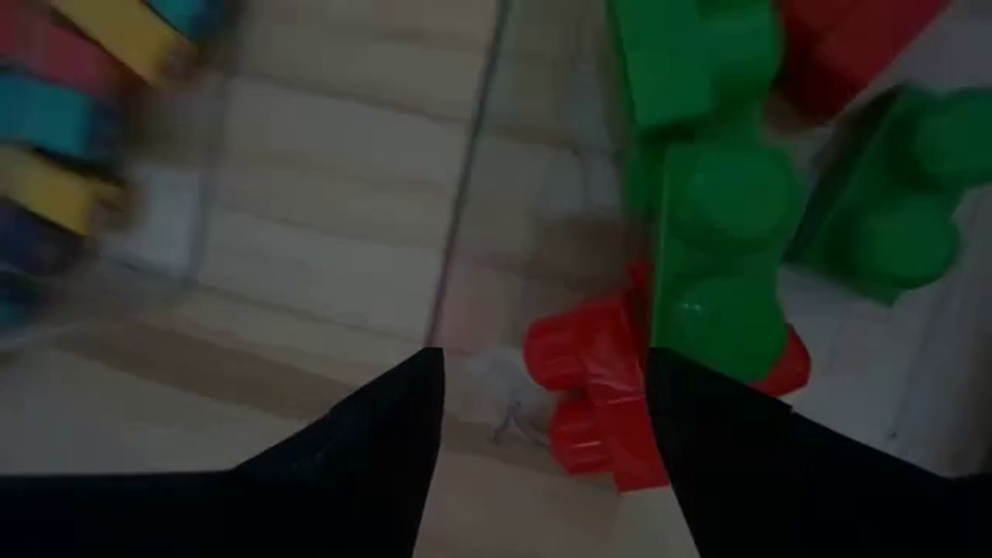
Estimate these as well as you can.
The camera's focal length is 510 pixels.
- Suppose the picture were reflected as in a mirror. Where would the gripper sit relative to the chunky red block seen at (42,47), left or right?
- Left.
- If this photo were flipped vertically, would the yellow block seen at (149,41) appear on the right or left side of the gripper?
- Left.
